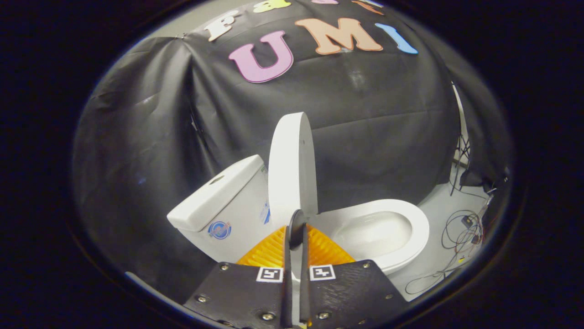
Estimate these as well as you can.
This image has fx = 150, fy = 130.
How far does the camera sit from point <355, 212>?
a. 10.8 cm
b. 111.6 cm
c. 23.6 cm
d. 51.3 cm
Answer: d.
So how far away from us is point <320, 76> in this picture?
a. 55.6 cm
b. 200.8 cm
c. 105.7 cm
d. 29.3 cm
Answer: a.
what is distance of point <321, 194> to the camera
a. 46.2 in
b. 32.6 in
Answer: b.
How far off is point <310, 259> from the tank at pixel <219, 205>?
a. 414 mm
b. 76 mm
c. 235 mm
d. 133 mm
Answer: c.
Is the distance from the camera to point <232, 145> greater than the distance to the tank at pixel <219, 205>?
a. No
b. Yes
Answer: b.
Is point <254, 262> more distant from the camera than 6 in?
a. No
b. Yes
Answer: a.
